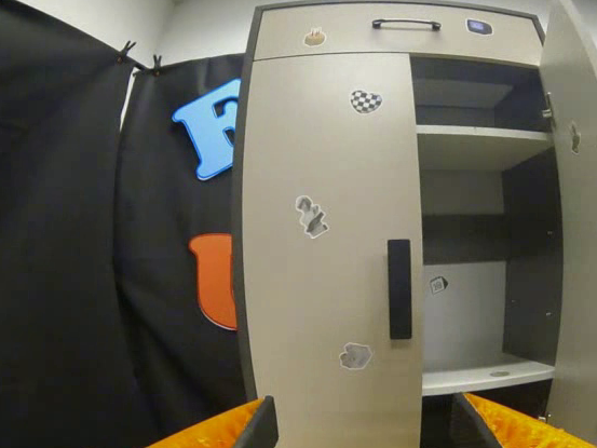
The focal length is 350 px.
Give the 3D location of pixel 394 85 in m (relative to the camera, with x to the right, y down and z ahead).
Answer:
(0.136, -0.244, 0.477)

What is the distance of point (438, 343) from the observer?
689 millimetres

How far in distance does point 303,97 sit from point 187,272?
688mm

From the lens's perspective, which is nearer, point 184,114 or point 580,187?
point 580,187

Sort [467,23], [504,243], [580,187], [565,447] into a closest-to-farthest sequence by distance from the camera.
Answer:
[565,447]
[580,187]
[467,23]
[504,243]

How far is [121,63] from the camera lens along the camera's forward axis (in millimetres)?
916

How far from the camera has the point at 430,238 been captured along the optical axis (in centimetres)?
70.8

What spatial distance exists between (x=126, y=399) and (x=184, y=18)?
194.7 cm

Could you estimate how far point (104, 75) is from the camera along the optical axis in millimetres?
855

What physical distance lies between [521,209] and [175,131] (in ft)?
3.26

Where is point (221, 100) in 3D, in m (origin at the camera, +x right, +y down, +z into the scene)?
(-0.253, -0.434, 1.008)

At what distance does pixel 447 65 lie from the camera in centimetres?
49.9

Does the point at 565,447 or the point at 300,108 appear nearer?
the point at 565,447

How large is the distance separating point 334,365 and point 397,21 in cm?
64.2

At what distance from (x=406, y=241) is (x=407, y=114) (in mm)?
215

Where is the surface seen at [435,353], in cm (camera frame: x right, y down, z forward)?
(30.4, 33.5, 68.9)

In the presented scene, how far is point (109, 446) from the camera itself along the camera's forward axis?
70.1 centimetres

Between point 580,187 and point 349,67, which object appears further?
point 349,67

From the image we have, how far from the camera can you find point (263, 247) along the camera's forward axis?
486 mm

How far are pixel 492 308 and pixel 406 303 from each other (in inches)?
15.87

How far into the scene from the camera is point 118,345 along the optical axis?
0.89 meters

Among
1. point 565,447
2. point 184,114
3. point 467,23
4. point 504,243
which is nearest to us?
point 565,447

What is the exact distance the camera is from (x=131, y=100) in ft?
3.35
